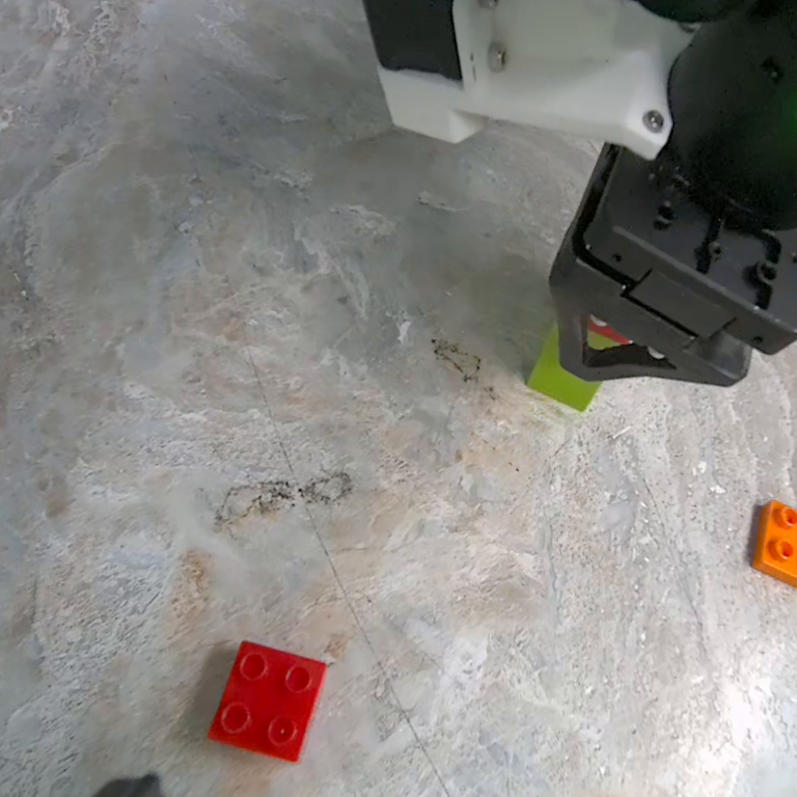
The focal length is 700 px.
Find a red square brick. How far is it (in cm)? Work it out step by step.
Position in the image: (266, 710)
Edges: (225, 688), (312, 714)
Apparent size = √((312 - 225)² + (714 - 688)²) = 91 px
True size ≈ 3.2 cm
Distance = focal length × true size / apparent size = 700 × 3.2 / 91 = 24.6 cm
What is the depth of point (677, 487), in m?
0.33
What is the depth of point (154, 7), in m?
0.40
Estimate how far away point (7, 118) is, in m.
0.35
